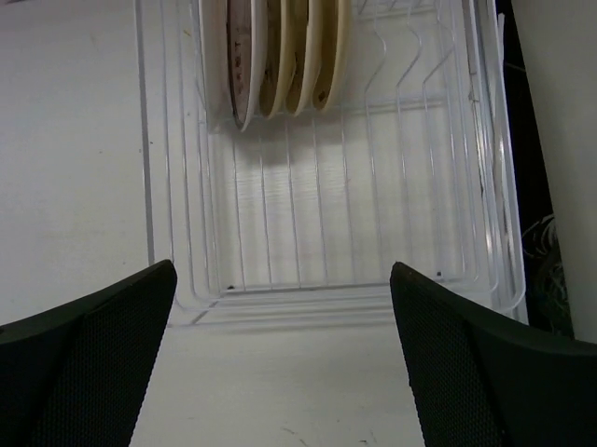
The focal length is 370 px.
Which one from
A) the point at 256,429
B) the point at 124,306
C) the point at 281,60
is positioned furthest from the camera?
the point at 256,429

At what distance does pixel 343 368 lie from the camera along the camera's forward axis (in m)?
0.405

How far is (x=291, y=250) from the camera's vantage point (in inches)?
16.43

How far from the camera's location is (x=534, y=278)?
38.5 centimetres

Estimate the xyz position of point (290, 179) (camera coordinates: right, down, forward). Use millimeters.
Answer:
(-9, -57, 420)

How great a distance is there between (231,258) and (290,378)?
0.500ft

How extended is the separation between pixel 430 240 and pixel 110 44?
1.504 ft

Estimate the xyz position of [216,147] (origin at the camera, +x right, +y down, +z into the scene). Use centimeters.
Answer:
(-9.7, -9.7, 43.4)

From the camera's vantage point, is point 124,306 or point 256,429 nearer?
point 124,306

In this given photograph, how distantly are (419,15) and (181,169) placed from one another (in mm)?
326

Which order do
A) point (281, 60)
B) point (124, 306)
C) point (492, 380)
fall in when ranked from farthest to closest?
point (281, 60), point (124, 306), point (492, 380)

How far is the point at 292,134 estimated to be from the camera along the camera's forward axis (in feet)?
1.384

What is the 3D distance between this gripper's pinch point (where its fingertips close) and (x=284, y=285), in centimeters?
27.2

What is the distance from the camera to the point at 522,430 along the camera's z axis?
0.067 meters

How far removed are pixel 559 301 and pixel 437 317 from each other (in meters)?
0.374

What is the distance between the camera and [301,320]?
413 mm

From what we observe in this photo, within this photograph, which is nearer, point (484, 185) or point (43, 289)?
point (484, 185)

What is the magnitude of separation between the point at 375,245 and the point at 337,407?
0.186m

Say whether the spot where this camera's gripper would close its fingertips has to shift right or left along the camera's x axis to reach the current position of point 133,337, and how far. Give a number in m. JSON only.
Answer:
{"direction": "left", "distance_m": 0.045}

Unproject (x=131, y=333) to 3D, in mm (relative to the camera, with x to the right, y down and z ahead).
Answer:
(-51, 32, 111)

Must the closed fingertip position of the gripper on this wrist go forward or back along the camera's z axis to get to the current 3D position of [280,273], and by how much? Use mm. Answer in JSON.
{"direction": "forward", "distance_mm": 269}

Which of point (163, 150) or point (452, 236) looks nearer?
point (452, 236)

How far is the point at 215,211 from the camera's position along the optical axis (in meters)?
0.431

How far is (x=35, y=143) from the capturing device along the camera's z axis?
466mm

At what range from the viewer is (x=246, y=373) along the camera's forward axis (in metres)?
0.419

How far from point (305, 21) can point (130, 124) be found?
0.268 meters

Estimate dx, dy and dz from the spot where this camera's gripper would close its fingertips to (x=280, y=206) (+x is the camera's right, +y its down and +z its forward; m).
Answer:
(-0.015, -0.043, 0.272)
